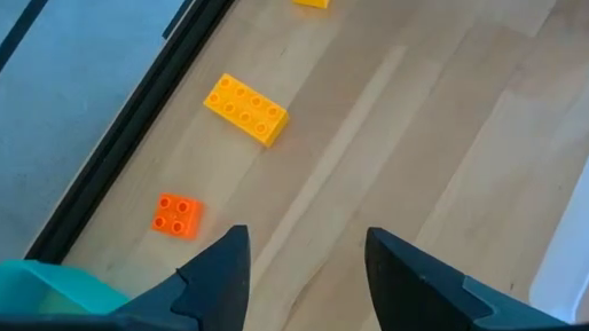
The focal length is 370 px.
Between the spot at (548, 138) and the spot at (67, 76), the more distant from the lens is the spot at (67, 76).
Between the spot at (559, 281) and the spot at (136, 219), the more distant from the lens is the spot at (136, 219).
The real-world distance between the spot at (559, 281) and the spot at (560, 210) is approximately 0.051 m.
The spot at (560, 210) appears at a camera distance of 0.279 m.
